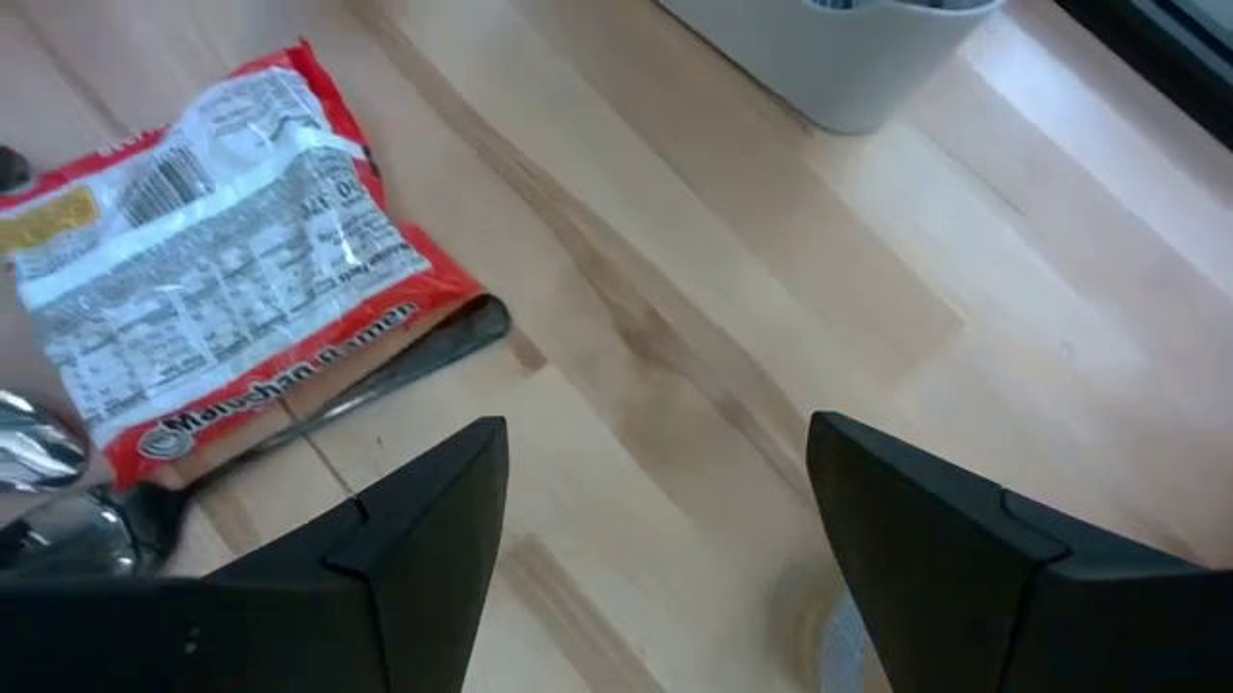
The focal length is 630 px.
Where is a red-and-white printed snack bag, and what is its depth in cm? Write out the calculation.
Location: (212, 289)
Opposite edges: (155, 129), (295, 381)
Apparent span = √((295 - 155)² + (381 - 129)²) = 288 px
Actual span ≈ 10.4 cm
Depth = focal length · actual span / apparent span = 630 · 10.4 / 288 = 22.8 cm
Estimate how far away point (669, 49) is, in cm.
27.0
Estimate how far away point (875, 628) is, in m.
0.09
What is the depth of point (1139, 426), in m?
0.23
